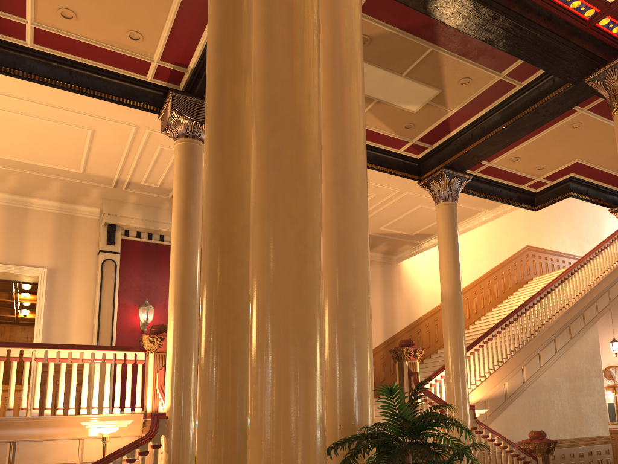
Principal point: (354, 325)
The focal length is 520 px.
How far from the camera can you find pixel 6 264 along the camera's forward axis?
31.5 ft

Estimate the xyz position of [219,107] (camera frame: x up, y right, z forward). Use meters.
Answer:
(1.35, -0.83, 3.25)

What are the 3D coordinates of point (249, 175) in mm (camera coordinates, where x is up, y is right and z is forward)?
(923, -634, 3231)

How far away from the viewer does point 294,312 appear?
7.55 feet

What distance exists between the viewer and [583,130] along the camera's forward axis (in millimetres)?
8167

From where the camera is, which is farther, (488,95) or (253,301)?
(488,95)

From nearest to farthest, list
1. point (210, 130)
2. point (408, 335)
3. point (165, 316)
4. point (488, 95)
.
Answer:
1. point (210, 130)
2. point (488, 95)
3. point (165, 316)
4. point (408, 335)

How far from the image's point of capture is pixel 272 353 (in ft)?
7.44

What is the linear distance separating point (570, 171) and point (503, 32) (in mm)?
4616

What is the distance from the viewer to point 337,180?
3.63 meters

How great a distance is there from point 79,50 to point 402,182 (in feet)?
18.8

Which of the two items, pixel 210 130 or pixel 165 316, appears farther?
pixel 165 316

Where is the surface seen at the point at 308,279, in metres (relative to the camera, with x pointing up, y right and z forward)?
(0.21, -0.19, 2.37)

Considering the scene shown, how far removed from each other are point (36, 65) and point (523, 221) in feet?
49.3

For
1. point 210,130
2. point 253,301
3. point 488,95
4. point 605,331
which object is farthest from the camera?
point 605,331

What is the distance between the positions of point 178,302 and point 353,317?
3.32 m

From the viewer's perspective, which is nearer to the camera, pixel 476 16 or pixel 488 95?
pixel 476 16

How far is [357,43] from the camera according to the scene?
3874 millimetres

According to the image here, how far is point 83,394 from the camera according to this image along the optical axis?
21.7ft

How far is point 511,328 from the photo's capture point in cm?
1092

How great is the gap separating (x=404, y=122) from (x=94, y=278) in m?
6.76

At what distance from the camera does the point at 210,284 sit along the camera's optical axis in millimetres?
3069

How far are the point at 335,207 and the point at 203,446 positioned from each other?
5.81ft
